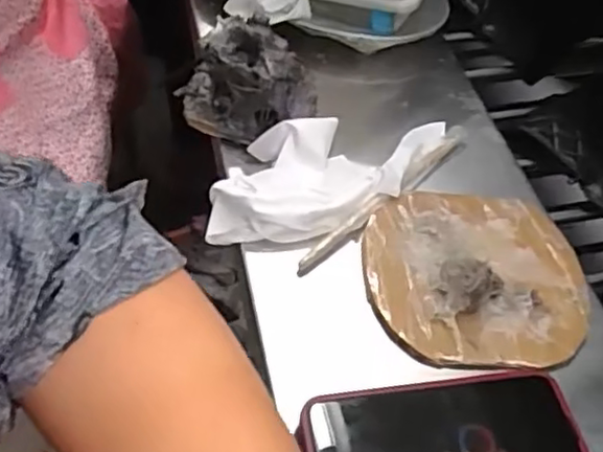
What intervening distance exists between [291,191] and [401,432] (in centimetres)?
18.2

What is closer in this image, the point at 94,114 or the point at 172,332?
the point at 172,332

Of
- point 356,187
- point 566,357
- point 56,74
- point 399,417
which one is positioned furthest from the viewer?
point 56,74

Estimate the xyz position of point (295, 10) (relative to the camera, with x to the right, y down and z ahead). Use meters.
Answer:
(-0.005, -0.199, 0.610)

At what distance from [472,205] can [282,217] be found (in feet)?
0.496

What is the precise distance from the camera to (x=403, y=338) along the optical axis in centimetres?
44.1

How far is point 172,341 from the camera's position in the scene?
0.288 m

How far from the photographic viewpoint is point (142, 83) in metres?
1.308

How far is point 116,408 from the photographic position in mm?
273

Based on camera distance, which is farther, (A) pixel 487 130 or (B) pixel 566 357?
(A) pixel 487 130

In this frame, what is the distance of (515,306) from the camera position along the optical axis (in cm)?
45.4

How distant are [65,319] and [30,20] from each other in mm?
755

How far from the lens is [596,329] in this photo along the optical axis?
456 millimetres

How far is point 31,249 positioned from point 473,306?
0.931 ft

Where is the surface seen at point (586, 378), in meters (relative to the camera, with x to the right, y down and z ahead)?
(0.182, 0.096, 0.433)

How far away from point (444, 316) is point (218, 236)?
166 mm

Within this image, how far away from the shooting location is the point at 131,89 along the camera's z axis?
51.99 inches

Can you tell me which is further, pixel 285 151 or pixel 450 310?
pixel 285 151

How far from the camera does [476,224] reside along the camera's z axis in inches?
19.74

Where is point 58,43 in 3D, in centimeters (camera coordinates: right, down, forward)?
(-37.9, -28.6, 103.9)

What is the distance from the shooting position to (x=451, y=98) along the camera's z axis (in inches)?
23.59

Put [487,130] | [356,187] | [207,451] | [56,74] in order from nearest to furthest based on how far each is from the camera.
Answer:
[207,451] < [356,187] < [487,130] < [56,74]

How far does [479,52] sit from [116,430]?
577 millimetres
